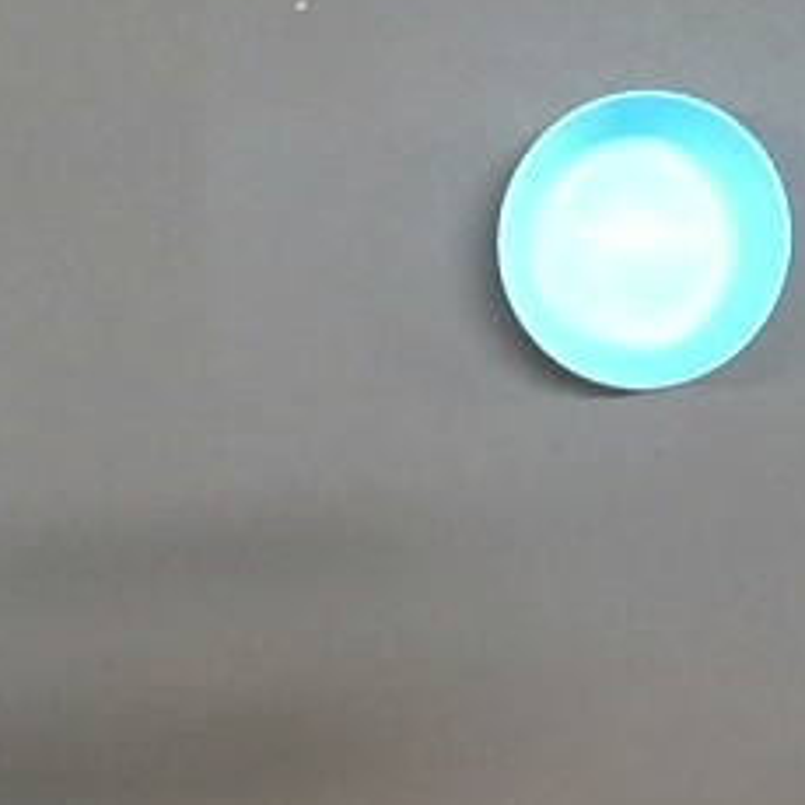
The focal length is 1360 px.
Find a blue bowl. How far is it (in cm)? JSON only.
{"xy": [645, 211], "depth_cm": 58.8}
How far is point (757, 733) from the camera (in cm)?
63.1
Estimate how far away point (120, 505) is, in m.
0.623
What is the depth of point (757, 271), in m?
0.577
